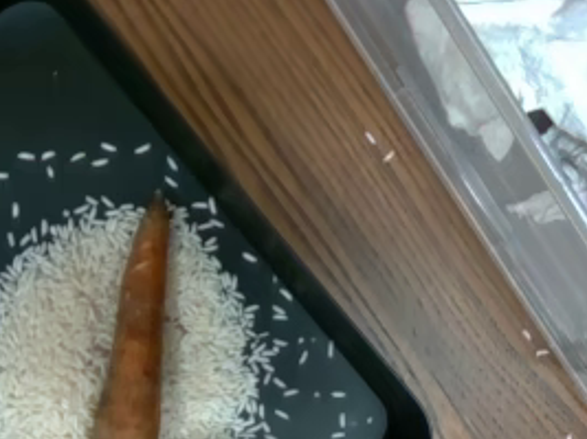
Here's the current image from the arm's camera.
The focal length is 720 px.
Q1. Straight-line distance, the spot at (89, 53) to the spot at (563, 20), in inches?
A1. The distance is about 7.9 in.

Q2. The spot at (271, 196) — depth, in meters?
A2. 0.328 m, roughly.

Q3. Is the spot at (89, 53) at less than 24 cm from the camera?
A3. no

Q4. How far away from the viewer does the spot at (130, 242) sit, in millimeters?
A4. That's 316 mm.

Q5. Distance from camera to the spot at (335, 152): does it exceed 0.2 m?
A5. yes

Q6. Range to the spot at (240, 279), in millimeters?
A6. Approximately 321 mm.

